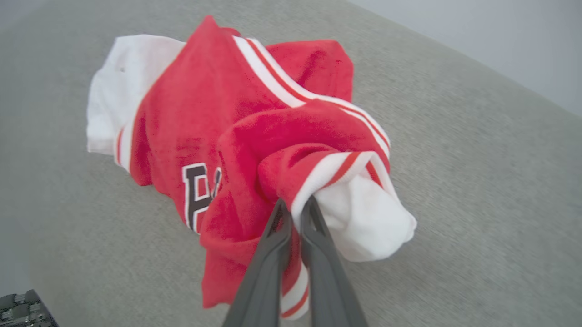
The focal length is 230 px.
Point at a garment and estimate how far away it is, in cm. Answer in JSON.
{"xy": [174, 94], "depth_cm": 15.8}
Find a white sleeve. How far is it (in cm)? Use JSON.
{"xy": [142, 53], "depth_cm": 18.6}
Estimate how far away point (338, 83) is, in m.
0.210
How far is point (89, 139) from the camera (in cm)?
18.7
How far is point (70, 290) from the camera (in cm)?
17.8
